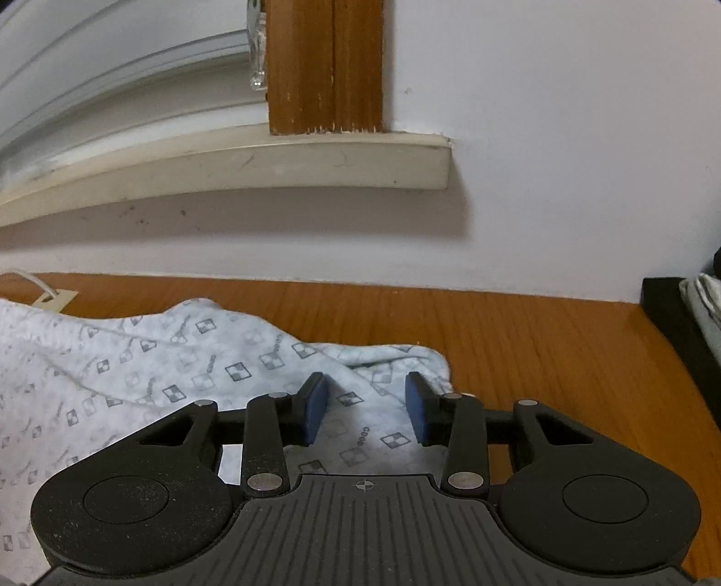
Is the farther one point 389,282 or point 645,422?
point 389,282

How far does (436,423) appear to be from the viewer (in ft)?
0.30

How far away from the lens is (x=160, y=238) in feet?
0.84

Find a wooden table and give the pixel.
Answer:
[519,325]

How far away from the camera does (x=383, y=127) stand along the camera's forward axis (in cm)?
19.6

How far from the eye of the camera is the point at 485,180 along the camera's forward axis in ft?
0.72

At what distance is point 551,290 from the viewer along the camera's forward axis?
0.25m

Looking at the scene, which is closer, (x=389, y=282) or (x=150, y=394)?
(x=150, y=394)

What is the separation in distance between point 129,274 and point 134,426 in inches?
8.33

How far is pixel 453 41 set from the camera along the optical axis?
16.7cm

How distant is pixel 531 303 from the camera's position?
0.747ft

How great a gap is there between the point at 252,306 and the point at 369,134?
0.443 ft

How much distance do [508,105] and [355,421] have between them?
0.21 meters

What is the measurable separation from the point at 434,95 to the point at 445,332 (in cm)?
15.2

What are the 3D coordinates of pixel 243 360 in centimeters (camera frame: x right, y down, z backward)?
(-5.3, 3.0, -14.7)

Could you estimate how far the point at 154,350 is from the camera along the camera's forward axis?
0.16m

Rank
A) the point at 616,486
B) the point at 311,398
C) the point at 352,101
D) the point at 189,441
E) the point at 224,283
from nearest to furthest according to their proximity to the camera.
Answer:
the point at 616,486, the point at 189,441, the point at 311,398, the point at 352,101, the point at 224,283

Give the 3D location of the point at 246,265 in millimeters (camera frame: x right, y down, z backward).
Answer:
(-92, -23, -264)
